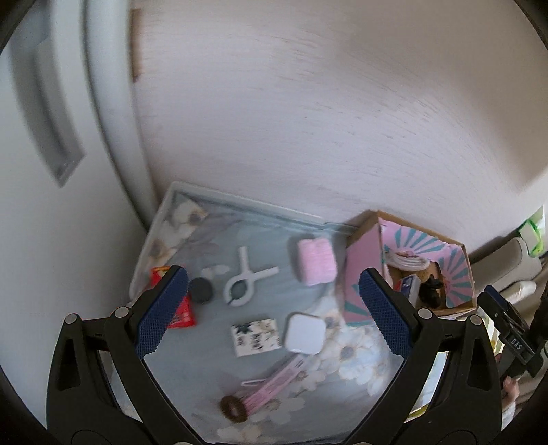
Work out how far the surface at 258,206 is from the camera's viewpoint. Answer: 37.9 centimetres
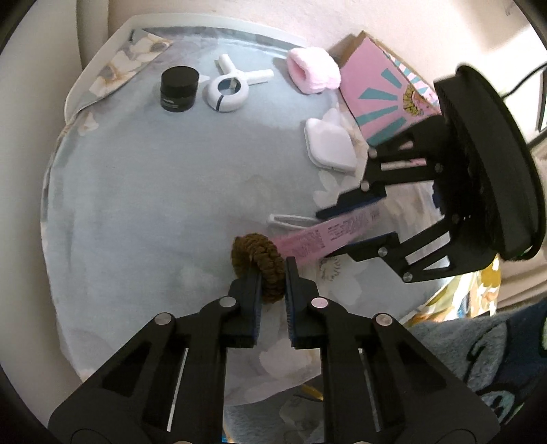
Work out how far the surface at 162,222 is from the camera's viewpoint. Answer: 13.8 centimetres
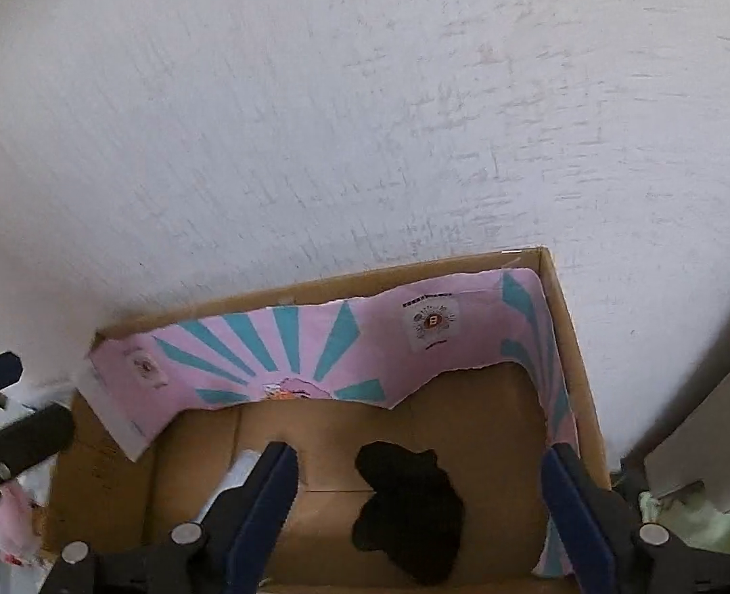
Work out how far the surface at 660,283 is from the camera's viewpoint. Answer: 26.8 centimetres
